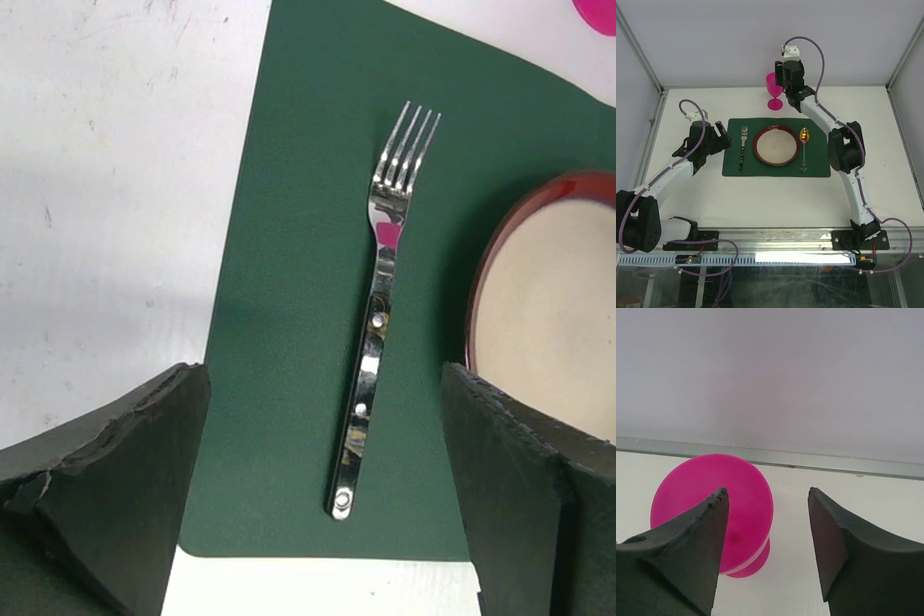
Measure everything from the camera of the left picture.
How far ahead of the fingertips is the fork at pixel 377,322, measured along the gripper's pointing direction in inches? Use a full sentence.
The forward distance from the fingertips along the approach axis to the fork at pixel 377,322 is 3.1 inches.
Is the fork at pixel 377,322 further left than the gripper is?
no
